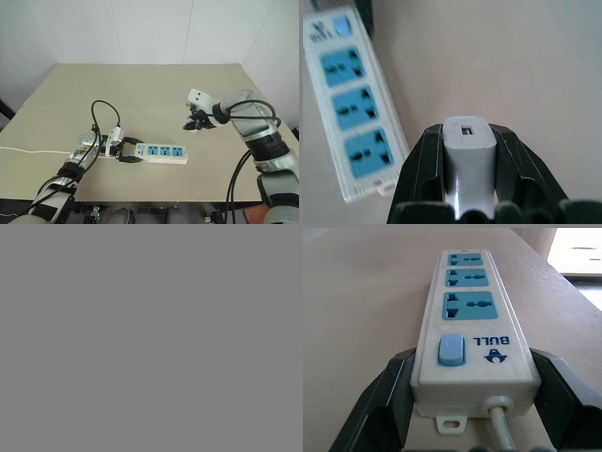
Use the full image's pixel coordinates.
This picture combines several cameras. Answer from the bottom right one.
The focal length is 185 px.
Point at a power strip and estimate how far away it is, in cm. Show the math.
Pixel: (474, 316)
Edge pixels: (416, 353), (518, 322)
Size in the image = √((518 - 416)² + (353 - 322)²) = 107 px
Real size ≈ 5.9 cm
Depth = focal length · real size / size in the image = 185 · 5.9 / 107 = 10.2 cm
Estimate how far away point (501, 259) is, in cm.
28.0
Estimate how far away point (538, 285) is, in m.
0.224
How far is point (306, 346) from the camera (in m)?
0.142
